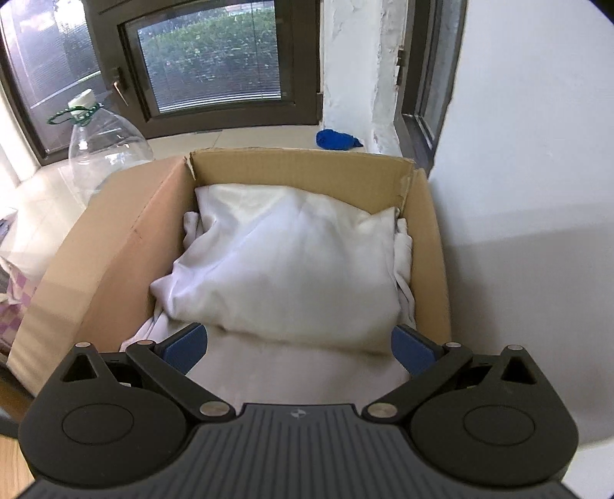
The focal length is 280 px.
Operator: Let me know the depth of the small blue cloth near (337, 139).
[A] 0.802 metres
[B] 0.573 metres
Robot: A
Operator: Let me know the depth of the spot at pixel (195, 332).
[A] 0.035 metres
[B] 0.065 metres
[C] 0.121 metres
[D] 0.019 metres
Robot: C
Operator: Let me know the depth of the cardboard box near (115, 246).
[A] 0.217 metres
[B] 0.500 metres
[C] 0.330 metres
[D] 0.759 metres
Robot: A
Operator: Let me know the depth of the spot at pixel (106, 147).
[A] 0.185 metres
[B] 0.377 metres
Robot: B
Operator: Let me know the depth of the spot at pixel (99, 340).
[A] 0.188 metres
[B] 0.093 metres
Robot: A
